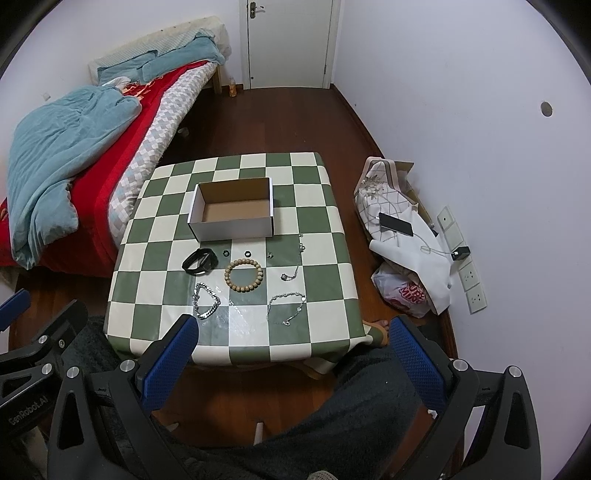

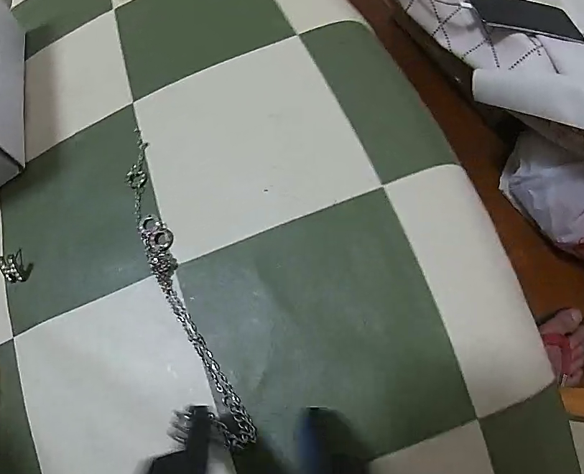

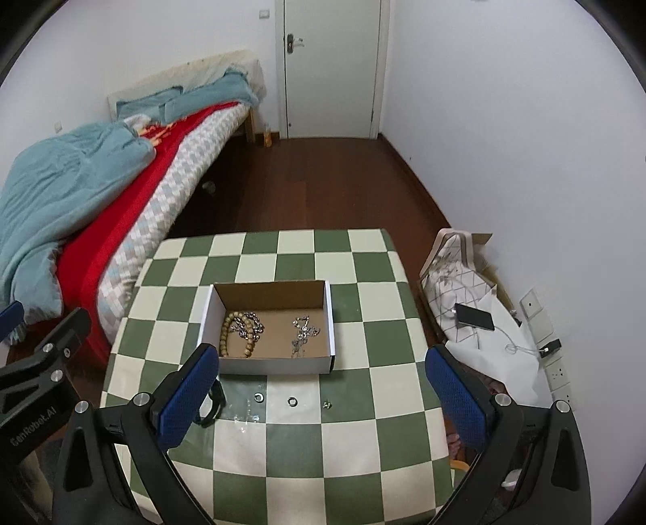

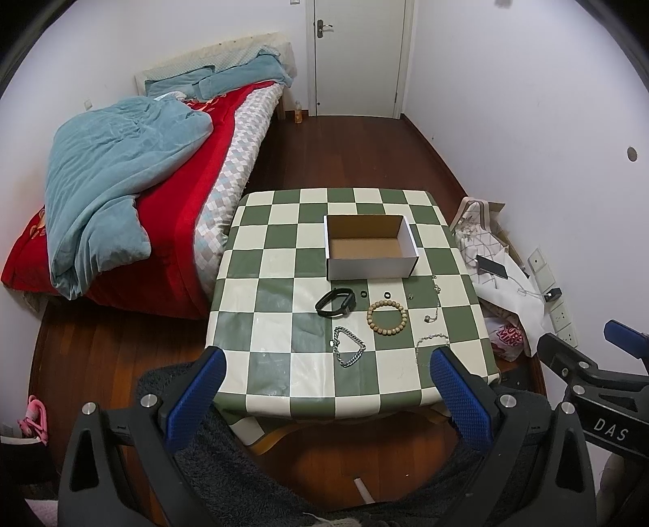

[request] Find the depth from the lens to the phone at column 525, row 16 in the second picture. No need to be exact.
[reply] The depth is 46 centimeters.
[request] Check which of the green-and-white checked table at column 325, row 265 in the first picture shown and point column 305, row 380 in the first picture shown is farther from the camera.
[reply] Point column 305, row 380 in the first picture shown is deeper.
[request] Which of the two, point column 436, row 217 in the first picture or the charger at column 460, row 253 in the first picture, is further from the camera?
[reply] That would be point column 436, row 217 in the first picture.
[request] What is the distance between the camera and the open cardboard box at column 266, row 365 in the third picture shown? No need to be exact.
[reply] Somewhere near 30 centimeters.
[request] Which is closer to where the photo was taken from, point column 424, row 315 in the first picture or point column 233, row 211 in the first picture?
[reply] Point column 233, row 211 in the first picture is in front.
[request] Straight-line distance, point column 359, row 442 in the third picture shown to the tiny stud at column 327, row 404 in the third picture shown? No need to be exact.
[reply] Roughly 7 centimeters in a straight line.
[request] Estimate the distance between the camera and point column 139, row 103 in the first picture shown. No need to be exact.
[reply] 74 centimeters.
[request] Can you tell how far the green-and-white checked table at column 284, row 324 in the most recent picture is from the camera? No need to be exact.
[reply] The camera is 45 centimeters from the green-and-white checked table at column 284, row 324 in the most recent picture.
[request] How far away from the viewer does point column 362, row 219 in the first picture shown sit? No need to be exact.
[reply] 93 centimeters from the camera.
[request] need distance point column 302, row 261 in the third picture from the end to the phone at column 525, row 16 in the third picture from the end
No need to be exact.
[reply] Roughly 52 centimeters.
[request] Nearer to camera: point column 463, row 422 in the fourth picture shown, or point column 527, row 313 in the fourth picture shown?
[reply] I'd say point column 463, row 422 in the fourth picture shown.
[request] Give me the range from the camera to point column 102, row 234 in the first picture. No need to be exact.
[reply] That's 51 centimeters.
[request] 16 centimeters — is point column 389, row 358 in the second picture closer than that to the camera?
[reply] yes
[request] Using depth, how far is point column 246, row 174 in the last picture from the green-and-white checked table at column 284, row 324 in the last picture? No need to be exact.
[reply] My estimate is 59 centimeters.
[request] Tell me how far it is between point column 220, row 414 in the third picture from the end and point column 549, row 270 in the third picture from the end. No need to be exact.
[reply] The distance is about 56 centimeters.
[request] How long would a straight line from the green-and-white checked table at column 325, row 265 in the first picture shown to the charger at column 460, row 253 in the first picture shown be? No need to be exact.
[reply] Roughly 56 centimeters.
